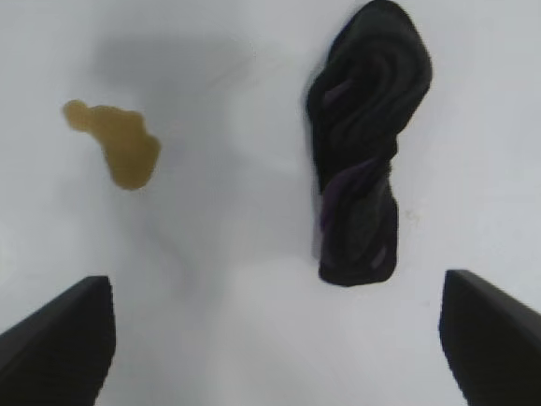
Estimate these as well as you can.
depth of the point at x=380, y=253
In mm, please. Estimated at 231 millimeters.
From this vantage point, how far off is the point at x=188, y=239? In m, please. It's 0.28 meters away.
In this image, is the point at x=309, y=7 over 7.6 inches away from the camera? yes
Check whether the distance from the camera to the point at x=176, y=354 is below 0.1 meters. no
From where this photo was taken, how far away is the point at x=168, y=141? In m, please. Its depth is about 0.28 meters.
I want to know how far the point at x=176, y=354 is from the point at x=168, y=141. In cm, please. About 13 centimeters, straight-line.
